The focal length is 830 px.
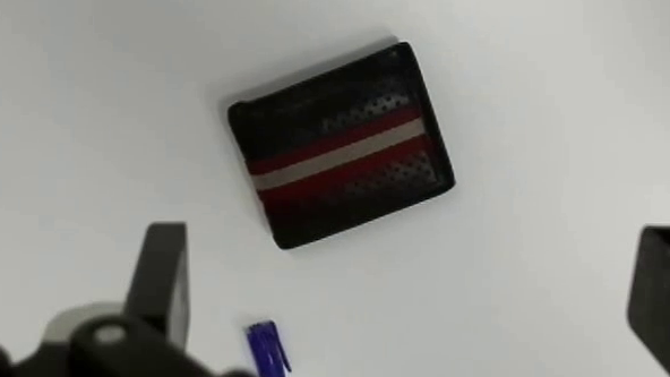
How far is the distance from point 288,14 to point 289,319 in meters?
0.191

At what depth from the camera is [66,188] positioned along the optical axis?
0.472 meters

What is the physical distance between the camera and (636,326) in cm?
16.7

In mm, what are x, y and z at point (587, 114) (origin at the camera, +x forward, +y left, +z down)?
(489, -143, -43)

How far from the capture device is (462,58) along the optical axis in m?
0.468

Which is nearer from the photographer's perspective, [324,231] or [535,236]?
[324,231]

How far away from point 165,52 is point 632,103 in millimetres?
266

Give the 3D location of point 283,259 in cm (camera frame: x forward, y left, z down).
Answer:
(50.4, 3.2, 4.3)

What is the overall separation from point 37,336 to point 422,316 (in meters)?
0.240

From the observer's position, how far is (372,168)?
1.520 feet

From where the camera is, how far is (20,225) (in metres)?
0.478

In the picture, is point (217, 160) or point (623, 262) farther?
point (623, 262)

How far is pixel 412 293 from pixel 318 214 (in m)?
0.092

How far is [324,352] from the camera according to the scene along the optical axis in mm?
531

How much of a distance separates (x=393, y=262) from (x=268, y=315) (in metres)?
0.084

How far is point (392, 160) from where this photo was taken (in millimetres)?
463

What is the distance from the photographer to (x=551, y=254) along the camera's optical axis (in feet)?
1.708

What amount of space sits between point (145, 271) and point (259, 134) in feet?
1.047

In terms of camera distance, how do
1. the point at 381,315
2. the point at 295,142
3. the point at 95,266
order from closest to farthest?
the point at 295,142, the point at 95,266, the point at 381,315

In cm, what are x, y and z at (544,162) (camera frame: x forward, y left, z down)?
(49.7, -12.1, -1.6)

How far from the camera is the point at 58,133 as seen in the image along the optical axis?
0.459 meters

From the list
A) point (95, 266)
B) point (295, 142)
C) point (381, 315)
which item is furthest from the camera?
point (381, 315)
